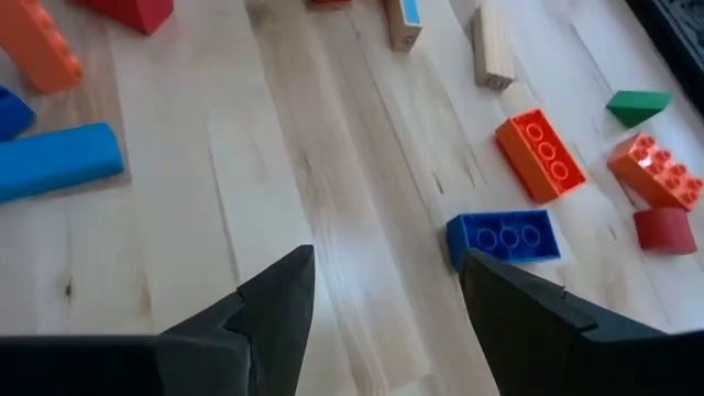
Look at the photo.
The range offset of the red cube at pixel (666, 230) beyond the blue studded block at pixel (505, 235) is 4.0 cm.
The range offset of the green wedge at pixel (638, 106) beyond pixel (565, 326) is 23.8 cm.
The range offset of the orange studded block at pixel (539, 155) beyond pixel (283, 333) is 17.3 cm.
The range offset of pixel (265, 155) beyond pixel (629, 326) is 15.8 cm.
